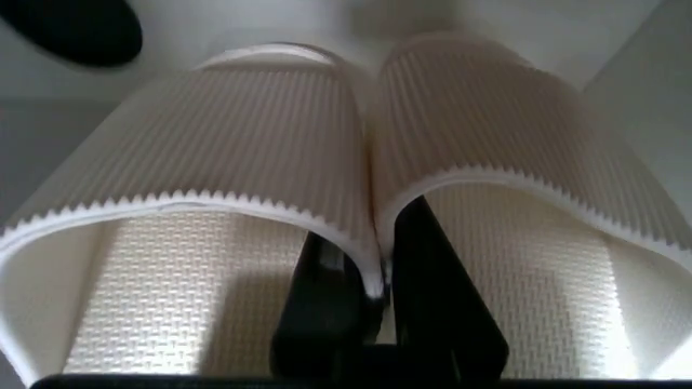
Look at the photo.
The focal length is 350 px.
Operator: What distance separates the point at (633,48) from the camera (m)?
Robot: 0.176 m
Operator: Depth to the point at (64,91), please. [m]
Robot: 0.194 m
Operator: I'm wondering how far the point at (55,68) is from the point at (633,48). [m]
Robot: 0.297 m
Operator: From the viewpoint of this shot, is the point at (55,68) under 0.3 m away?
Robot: Yes
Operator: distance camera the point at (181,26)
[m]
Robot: 0.176 m
